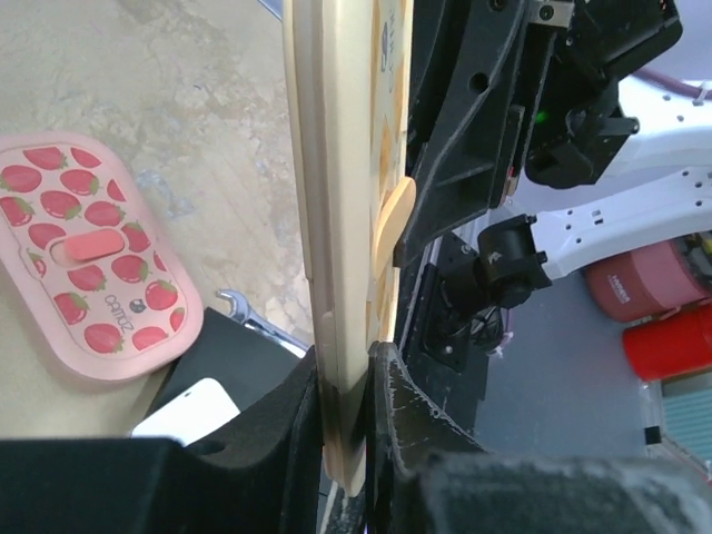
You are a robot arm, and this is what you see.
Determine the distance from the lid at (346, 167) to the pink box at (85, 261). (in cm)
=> 30.9 cm
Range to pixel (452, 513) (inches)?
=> 1.3 in
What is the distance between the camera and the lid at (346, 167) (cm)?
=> 8.3 cm
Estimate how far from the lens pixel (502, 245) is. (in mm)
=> 517 mm
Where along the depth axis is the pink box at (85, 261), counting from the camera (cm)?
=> 33.2 cm
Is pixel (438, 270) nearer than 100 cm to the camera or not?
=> Yes
